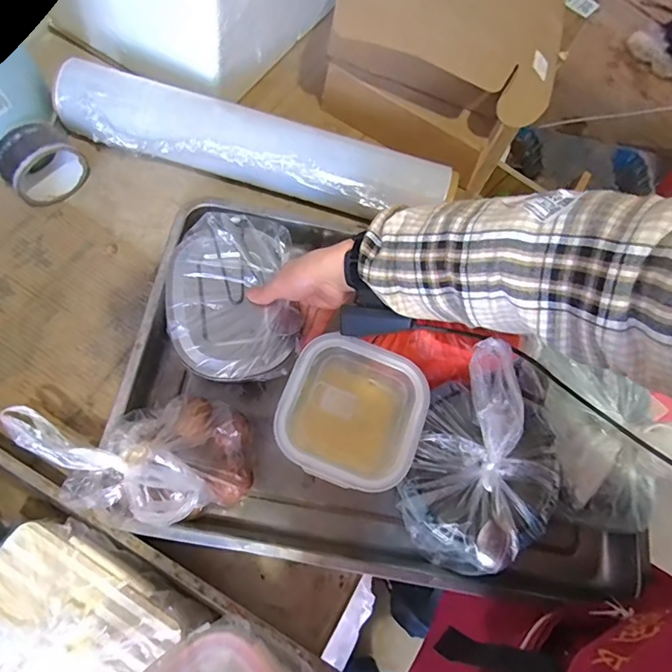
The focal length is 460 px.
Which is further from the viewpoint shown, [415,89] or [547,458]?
[415,89]

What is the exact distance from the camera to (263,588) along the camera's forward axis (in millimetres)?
475

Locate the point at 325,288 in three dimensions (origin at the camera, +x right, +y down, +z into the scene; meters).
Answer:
(-0.010, -0.047, 0.461)

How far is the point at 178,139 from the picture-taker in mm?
568

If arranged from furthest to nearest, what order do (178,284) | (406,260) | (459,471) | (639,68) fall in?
(639,68) > (178,284) > (459,471) > (406,260)

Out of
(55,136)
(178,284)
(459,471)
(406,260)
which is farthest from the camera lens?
(55,136)

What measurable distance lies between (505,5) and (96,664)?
88.5 centimetres

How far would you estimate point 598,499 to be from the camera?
0.498 metres

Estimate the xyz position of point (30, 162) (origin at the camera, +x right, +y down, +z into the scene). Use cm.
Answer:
(-35.9, -20.4, 54.0)

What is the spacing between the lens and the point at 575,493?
1.588 feet

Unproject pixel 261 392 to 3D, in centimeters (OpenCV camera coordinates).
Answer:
(-8.7, 6.5, 53.6)

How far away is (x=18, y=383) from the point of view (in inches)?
20.03

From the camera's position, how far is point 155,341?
530 mm

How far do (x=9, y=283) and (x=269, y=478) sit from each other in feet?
1.278

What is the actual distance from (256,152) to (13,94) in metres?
0.286

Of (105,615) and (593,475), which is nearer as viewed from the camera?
(105,615)

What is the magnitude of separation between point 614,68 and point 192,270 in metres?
2.265

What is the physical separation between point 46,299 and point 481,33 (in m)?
0.654

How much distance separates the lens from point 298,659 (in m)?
0.416

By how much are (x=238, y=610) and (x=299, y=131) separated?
53.2cm

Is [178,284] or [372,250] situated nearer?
[372,250]

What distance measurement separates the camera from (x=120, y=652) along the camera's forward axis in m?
0.384

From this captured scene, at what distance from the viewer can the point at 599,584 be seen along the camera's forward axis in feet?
1.664
